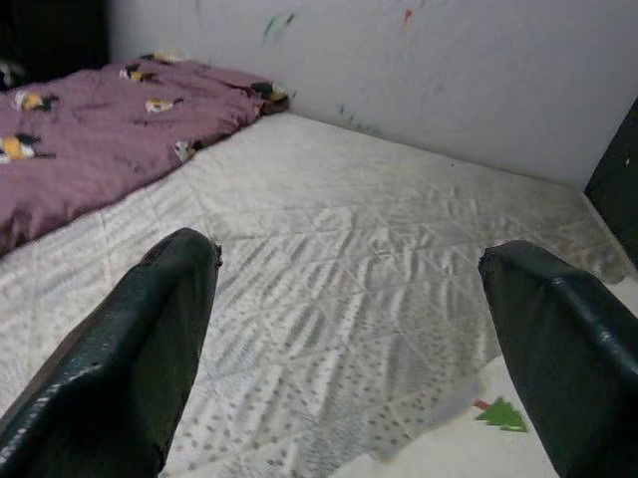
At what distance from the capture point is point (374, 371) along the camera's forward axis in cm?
56.7

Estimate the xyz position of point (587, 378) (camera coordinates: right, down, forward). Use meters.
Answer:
(0.043, 0.023, 0.065)

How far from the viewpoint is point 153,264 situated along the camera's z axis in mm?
75

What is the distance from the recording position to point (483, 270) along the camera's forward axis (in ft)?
0.347

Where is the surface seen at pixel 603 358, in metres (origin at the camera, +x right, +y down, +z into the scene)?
(0.043, 0.019, 0.062)

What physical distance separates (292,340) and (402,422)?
0.182 m

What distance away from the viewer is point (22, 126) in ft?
3.233

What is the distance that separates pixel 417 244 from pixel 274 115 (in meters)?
0.805

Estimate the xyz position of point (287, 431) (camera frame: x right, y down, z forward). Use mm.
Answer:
(-35, 226, 470)

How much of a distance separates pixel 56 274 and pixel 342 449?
1.588 feet

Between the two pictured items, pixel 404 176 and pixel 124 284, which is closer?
pixel 124 284

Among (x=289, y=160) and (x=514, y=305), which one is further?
(x=289, y=160)

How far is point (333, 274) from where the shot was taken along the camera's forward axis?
2.414ft

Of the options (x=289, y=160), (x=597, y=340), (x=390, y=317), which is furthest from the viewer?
(x=289, y=160)

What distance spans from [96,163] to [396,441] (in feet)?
2.628

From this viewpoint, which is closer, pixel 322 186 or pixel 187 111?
pixel 322 186

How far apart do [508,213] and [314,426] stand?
832mm

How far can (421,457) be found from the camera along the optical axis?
1.249ft

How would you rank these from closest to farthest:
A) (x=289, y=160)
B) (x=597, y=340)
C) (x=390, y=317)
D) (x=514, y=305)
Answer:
(x=597, y=340)
(x=514, y=305)
(x=390, y=317)
(x=289, y=160)

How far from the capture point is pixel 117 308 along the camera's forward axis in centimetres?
6.3

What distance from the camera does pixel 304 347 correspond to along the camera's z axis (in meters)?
0.582

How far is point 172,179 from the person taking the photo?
3.030 ft

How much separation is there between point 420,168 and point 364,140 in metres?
0.232
